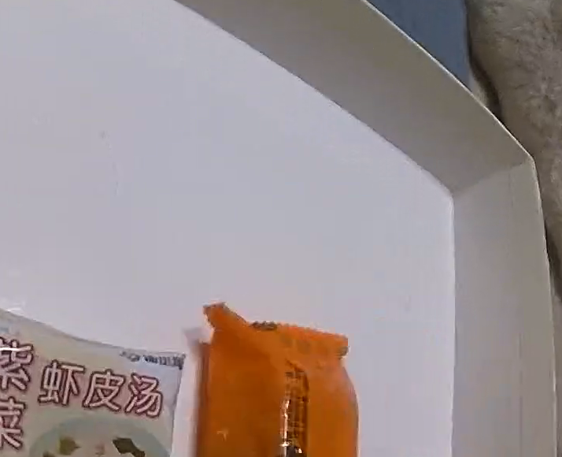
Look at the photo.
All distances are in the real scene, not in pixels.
How far are the spot at (404, 254) and the spot at (236, 56) from each other?

0.119 meters

I need to know if the spot at (236, 56) is closer than 0.5 meters to the camera.

Yes

Camera distance of the spot at (404, 254)?

0.274 meters

Tell me the distance from the viewpoint to the spot at (273, 88).

0.256 meters

I'd like to know how much farther the spot at (452, 9) is than the spot at (129, 351) from where the camera is.

0.255 meters

